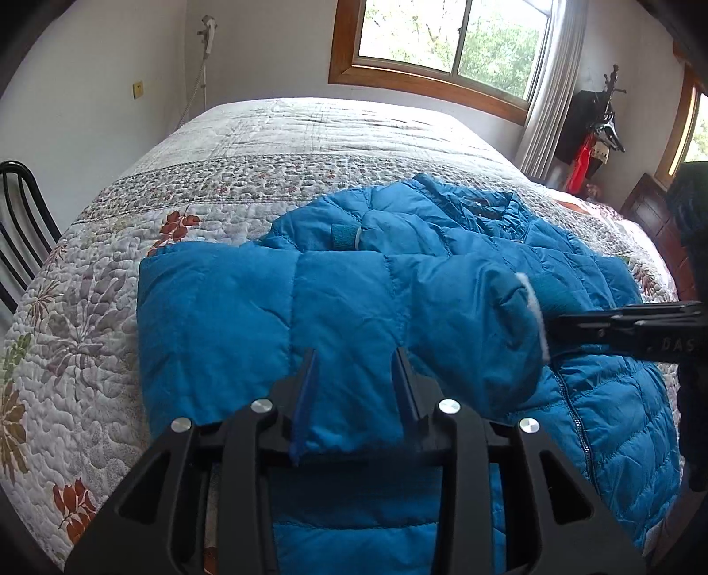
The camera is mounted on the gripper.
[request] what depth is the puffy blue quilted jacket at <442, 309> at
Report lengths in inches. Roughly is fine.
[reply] Somewhere near 6 inches.
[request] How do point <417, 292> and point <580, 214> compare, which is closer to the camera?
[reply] Point <417, 292> is nearer.
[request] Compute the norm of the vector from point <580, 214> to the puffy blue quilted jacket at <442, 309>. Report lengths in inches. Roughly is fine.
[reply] I'd say 27 inches.
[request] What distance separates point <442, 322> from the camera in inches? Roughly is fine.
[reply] It's 6 inches away.
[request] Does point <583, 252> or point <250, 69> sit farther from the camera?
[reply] Point <250, 69> lies farther out.
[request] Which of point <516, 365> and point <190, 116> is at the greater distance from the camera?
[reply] I think point <190, 116>.
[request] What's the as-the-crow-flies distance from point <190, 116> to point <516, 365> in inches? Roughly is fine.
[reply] It's about 75 inches.
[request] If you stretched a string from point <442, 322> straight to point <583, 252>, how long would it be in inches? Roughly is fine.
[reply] Straight line: 13 inches.
